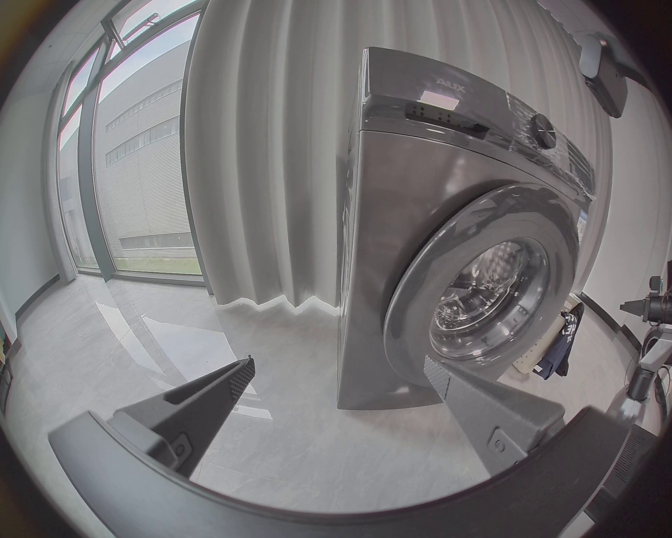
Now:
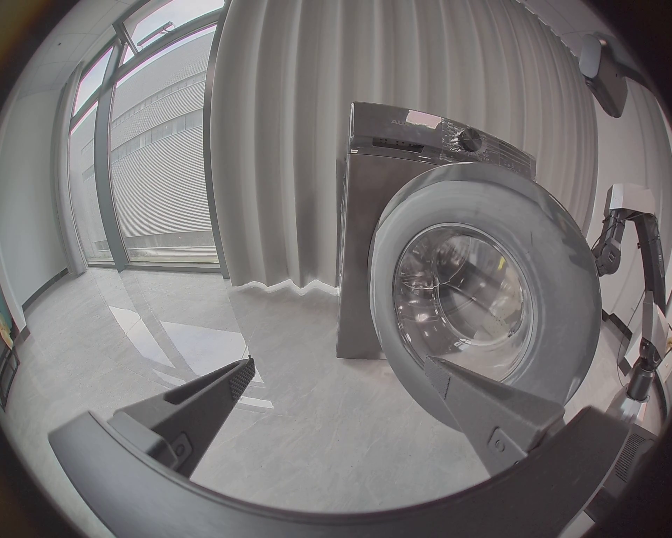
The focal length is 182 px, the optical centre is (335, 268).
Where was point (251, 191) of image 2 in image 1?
[232, 195]
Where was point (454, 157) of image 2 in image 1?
[525, 153]
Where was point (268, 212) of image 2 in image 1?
[253, 221]
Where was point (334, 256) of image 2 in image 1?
[334, 273]
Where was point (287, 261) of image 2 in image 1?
[279, 275]
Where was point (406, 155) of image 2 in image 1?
[456, 139]
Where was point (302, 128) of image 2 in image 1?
[293, 114]
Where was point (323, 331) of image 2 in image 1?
[321, 368]
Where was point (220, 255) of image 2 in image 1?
[202, 269]
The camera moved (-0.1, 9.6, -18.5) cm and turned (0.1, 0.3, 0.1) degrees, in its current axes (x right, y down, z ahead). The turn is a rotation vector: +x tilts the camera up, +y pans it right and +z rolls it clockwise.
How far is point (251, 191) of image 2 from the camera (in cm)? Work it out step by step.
Same point in image 1: (232, 195)
Lens distortion: too large to triangulate
Depth by eye ≈ 87.4 cm
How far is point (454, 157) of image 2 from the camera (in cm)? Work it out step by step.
Same point in image 1: (525, 153)
Lens distortion: too large to triangulate
Depth by eye ≈ 34.9 cm
